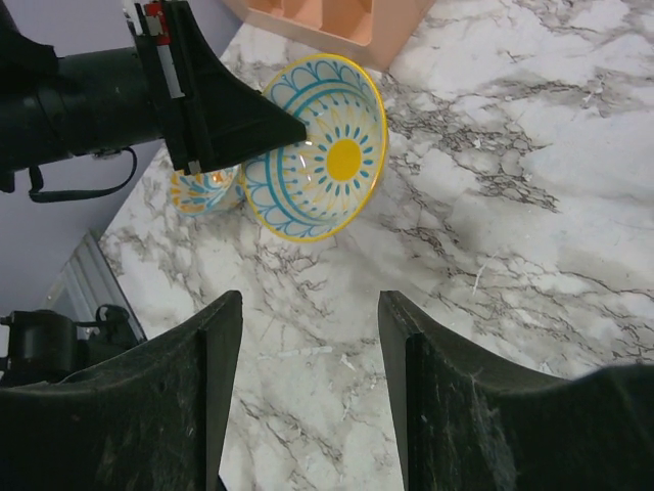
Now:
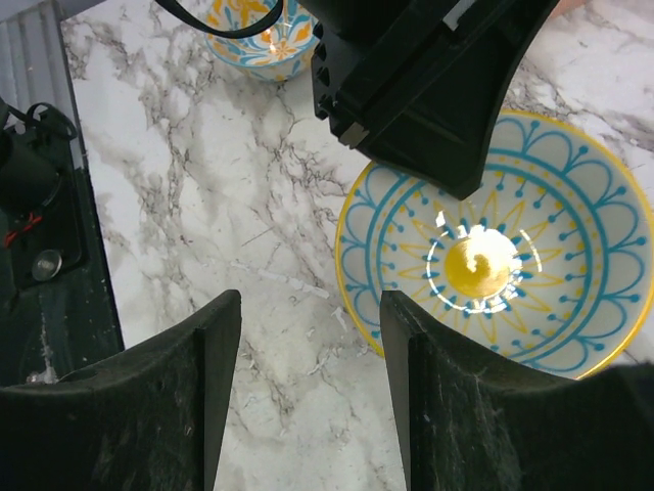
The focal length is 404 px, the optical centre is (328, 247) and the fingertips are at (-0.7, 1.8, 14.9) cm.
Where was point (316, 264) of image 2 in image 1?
[314, 328]
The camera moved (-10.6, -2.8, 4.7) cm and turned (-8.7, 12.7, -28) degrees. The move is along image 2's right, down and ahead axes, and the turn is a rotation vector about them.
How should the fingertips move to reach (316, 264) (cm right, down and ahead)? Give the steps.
Same point in image 1: (314, 328)
Lens distortion: small
Without the rotation = (314, 328) rotated by (8.7, -12.7, 28) degrees = (204, 231)
Disparity in x = 204 - 316 = -112 px
Pixels from centre = 204 - 328 = -124 px
Depth = (focal length * move right - pixels from centre * move ahead) / disparity = (404 * (-10.6) - (-124) * 4.7) / (-112) = (-4282.4 - (-582.8)) / (-112) = -3699.6 / (-112) = 33.0 cm
Right of the camera = (x - centre x) * depth / focal length = (316 - 328) * 33.0 / 404 = -1.0 cm
Down from the camera = (y - centre y) * depth / focal length = (264 - 247) * 33.0 / 404 = 1.4 cm
Offset = (right, down, depth) - fingertips = (-1.0, 1.4, 33.0) - (-0.7, 1.8, 14.9) = (-0.3, -0.4, 18.1) cm
Between the fingers? no
